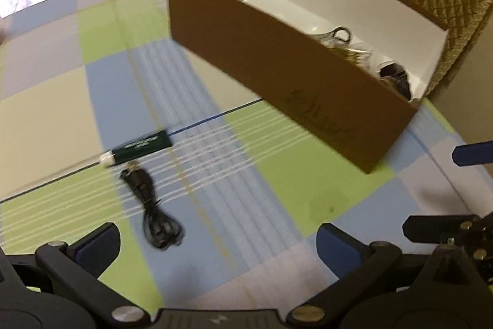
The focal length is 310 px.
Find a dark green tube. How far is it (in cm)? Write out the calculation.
Pixel: (142, 147)
Edge pixels: (100, 161), (171, 136)
Span in the image = sqrt((171 - 100)^2 + (161 - 136)^2) = 75 px
True span: about 8.4 cm
Depth = focal length * true span / span in the image = 310 * 8.4 / 75 = 34.7 cm
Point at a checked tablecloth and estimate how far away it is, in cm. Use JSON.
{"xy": [31, 120], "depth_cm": 35.3}
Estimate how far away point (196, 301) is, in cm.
24.8
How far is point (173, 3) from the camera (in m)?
0.38
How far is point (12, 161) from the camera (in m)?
0.32
